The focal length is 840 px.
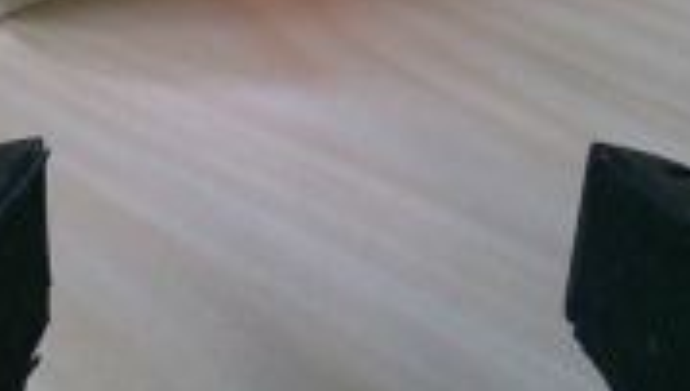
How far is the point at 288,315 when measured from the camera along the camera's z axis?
0.549 feet

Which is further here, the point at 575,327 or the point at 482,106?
the point at 482,106

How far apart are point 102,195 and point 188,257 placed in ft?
0.086

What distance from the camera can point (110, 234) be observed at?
178 millimetres

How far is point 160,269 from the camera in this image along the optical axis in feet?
0.570

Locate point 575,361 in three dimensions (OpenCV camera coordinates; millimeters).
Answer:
(40, 29, 160)

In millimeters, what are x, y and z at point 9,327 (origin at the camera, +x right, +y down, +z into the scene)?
(-34, 13, 83)

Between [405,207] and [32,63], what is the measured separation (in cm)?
10.1

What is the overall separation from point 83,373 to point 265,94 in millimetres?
74

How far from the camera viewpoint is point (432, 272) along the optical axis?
0.170 metres

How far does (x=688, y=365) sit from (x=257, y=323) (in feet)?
0.312

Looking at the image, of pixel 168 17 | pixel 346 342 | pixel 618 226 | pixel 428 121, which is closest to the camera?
pixel 618 226

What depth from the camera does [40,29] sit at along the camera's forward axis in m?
0.208

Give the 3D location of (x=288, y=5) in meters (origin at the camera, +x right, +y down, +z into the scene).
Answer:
(-0.014, -0.047, 0.205)

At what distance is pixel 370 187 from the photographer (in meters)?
0.180

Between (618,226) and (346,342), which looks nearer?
(618,226)

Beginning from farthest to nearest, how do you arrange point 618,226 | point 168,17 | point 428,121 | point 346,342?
point 168,17, point 428,121, point 346,342, point 618,226

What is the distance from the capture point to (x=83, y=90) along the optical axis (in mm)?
197

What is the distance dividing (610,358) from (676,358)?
0.46 inches

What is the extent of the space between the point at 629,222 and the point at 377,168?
0.091 m

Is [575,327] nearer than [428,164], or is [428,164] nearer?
[575,327]

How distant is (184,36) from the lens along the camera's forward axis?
203 millimetres

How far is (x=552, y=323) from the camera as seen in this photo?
164 millimetres
